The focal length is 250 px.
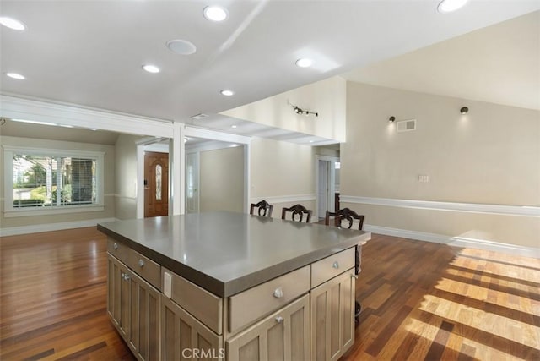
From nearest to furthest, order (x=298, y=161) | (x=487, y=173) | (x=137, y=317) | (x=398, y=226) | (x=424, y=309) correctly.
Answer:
(x=137, y=317), (x=424, y=309), (x=487, y=173), (x=398, y=226), (x=298, y=161)

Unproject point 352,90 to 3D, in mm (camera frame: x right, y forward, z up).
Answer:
(2096, 6309, 2300)

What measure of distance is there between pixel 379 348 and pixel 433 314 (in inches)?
34.0

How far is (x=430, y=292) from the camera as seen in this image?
2807mm

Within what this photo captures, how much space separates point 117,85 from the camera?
2.72 m

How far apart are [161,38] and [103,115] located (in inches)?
97.1

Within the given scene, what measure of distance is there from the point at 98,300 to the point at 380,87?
6399 mm

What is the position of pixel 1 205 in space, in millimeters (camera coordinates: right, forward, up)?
(-5961, 5492, -543)

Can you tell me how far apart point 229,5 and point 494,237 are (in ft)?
18.4

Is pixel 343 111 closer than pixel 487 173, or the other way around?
pixel 487 173

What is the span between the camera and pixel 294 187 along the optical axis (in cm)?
672

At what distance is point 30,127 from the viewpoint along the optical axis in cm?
543

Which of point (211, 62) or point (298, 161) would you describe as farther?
point (298, 161)

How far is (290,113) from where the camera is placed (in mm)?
5109

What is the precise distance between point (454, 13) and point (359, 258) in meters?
1.70

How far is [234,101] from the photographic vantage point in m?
3.23

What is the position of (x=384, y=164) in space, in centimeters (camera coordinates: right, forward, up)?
(267, 578, 37)

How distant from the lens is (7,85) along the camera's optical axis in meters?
2.70

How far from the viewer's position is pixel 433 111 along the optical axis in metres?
5.05

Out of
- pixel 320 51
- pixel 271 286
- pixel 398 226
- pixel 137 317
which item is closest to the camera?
pixel 271 286

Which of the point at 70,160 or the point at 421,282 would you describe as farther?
the point at 70,160

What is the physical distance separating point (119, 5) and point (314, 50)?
1.33m

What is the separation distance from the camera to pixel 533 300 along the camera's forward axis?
2641mm
